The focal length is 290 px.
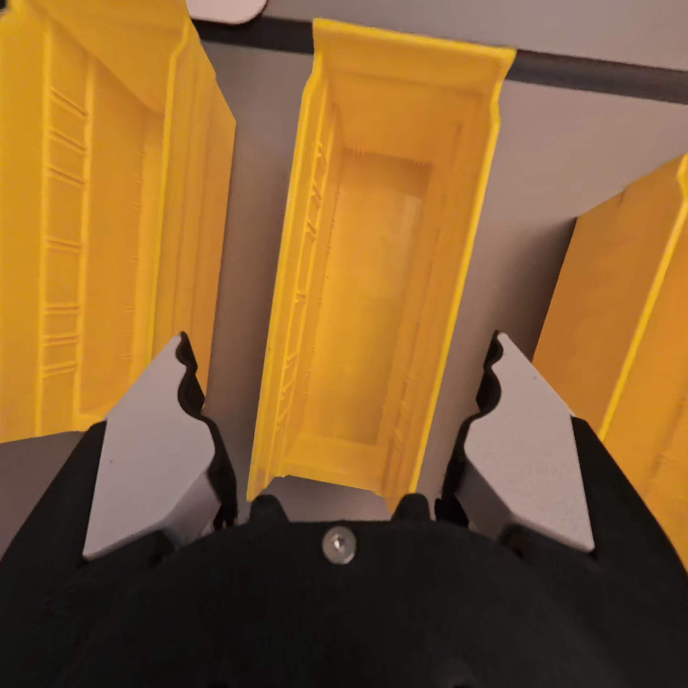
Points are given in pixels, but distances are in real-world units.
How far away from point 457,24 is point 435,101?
0.12 m

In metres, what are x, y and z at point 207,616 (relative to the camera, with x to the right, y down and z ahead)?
(-0.020, 0.040, 0.042)

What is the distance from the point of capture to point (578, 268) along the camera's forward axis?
0.754ft

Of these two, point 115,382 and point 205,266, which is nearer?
point 205,266

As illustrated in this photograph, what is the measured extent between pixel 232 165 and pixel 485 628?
318 millimetres

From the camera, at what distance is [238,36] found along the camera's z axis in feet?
0.80

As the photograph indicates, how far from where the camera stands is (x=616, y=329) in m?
0.18

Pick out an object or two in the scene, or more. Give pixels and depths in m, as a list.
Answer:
- table (238,260): 0.269 m

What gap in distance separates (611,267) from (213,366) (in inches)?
12.96

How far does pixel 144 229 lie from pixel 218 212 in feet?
0.27

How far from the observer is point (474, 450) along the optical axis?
71mm

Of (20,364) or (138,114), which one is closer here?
(20,364)

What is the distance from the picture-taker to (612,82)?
0.775ft

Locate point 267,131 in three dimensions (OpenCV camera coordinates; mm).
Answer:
(-67, -186, 253)

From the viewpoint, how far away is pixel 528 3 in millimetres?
231

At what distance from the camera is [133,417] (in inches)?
3.15

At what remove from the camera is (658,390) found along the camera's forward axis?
0.23 meters

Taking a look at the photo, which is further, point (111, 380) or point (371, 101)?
point (111, 380)
